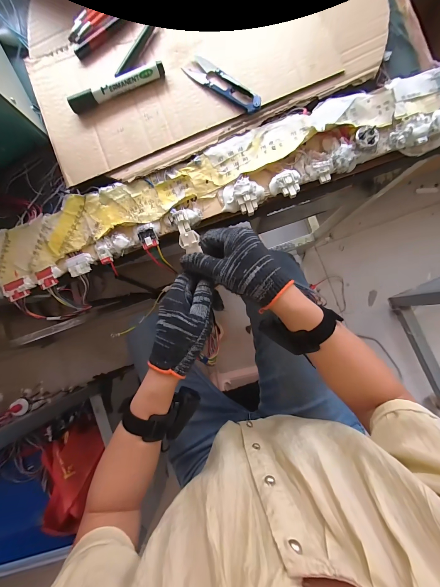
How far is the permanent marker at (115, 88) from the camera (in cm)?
33.8
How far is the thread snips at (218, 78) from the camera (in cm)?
32.9
